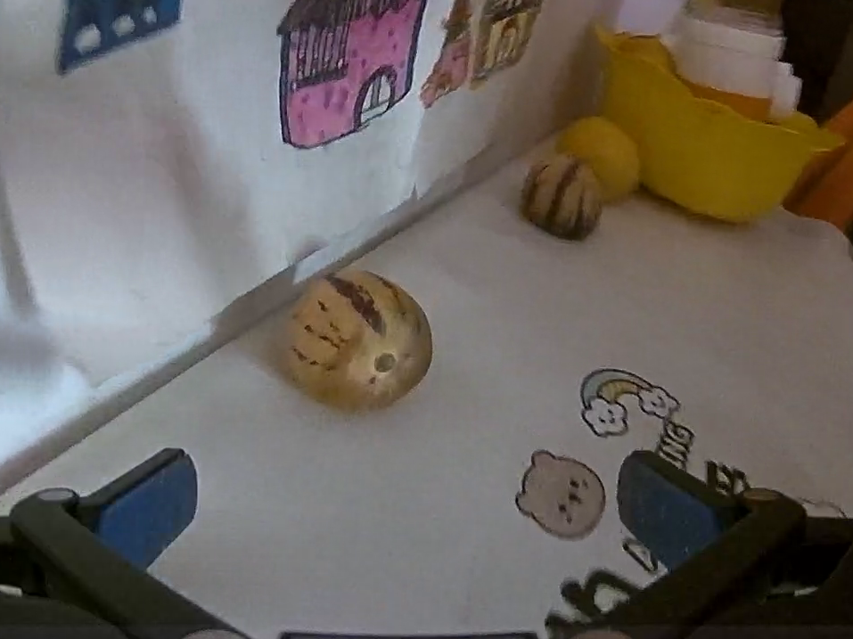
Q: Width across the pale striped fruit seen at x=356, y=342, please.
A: 0.051 m
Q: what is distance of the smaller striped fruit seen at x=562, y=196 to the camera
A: 0.375 m
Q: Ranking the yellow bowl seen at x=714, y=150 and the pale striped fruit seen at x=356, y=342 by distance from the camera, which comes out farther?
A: The yellow bowl
